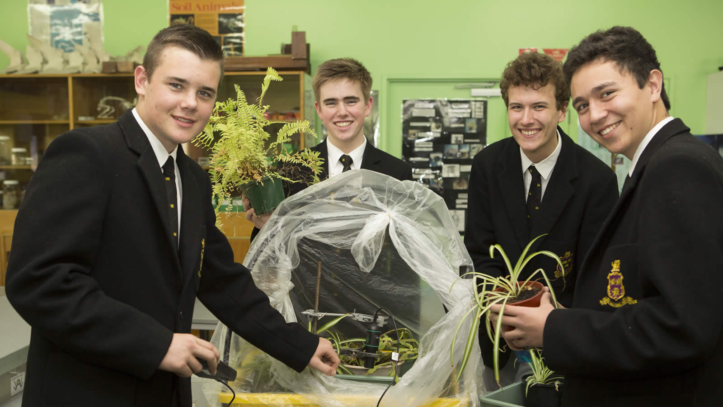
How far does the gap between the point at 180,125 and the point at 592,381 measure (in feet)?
3.13

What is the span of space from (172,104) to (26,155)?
377 centimetres

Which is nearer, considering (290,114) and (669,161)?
(669,161)

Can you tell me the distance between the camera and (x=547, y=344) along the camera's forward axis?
92 cm

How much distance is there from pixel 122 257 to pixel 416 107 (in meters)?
3.27

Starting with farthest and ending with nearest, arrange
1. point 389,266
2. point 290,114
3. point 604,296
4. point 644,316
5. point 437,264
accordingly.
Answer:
point 290,114
point 389,266
point 437,264
point 604,296
point 644,316

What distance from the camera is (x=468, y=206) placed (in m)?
1.81

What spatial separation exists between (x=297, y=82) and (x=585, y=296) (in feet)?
9.79

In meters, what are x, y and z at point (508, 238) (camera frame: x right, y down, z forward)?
(0.48, 0.11, 1.65)

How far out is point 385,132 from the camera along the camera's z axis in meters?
3.97

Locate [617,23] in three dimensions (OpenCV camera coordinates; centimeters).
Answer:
(192, -135, 380)

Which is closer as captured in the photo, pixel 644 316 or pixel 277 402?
pixel 644 316

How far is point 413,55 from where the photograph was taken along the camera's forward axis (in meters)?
3.93

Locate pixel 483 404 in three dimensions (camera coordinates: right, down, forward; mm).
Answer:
(266, 438, 1107)

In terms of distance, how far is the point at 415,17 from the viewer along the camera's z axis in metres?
3.91

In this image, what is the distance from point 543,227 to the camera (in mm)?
1604

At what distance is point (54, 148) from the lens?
0.90 metres

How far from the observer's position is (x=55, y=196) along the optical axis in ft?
2.80

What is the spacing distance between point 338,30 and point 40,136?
2.50 m

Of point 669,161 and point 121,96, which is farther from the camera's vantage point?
point 121,96

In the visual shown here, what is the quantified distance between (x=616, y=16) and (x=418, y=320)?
11.3 feet

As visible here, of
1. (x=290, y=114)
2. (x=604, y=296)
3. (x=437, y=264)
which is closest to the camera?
(x=604, y=296)

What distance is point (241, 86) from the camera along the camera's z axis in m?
3.74
